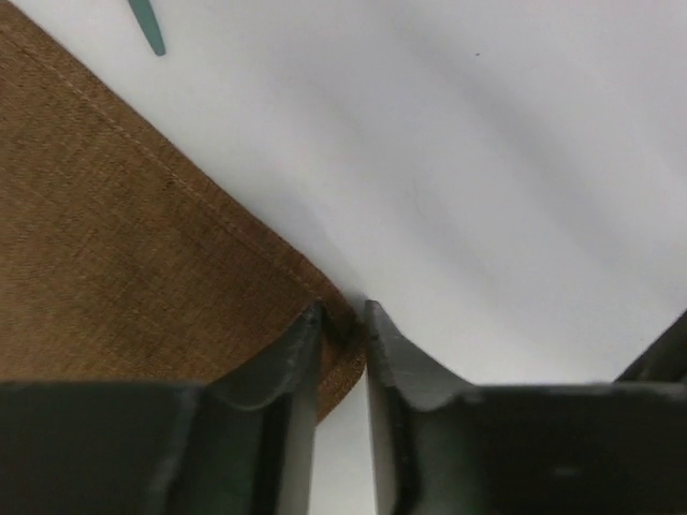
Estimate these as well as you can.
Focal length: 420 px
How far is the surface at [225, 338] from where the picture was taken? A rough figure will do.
6 in, roughly.
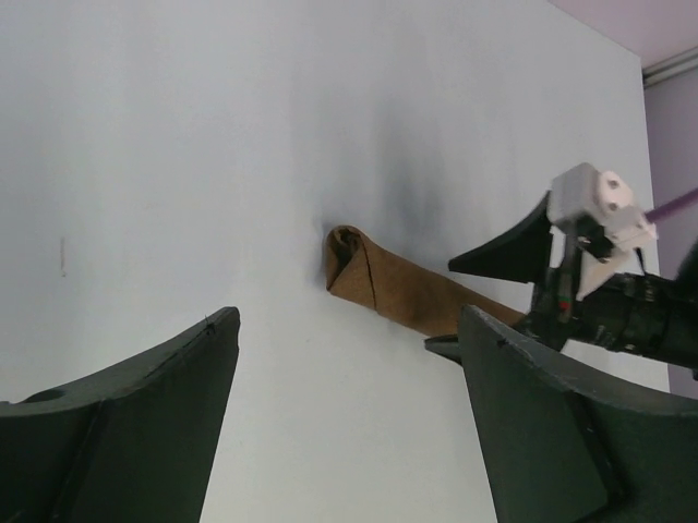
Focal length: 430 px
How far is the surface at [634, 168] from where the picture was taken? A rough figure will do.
28 in, roughly.
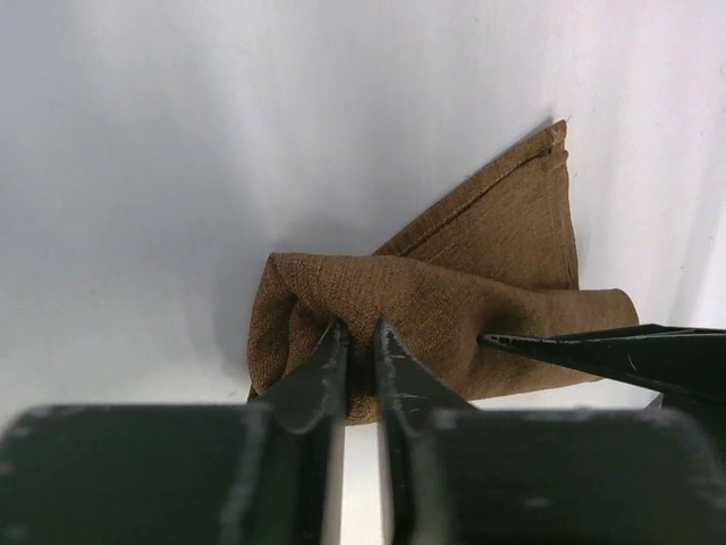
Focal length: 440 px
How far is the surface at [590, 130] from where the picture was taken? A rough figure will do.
9 in, roughly.
